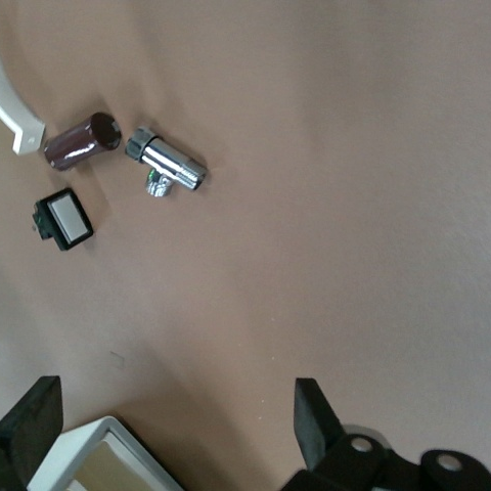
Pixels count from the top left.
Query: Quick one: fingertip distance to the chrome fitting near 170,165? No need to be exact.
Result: about 17 centimeters
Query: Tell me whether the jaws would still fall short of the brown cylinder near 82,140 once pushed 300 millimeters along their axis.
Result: no
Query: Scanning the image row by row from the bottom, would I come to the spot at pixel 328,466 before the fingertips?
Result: yes
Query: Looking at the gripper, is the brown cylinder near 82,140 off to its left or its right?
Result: left
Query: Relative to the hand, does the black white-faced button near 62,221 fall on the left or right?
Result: left
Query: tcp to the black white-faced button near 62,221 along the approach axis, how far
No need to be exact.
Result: about 20 centimeters
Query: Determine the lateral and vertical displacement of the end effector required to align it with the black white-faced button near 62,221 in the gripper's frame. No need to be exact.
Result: left 11 centimeters and up 7 centimeters
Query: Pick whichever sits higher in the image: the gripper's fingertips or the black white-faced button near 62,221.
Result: the black white-faced button near 62,221
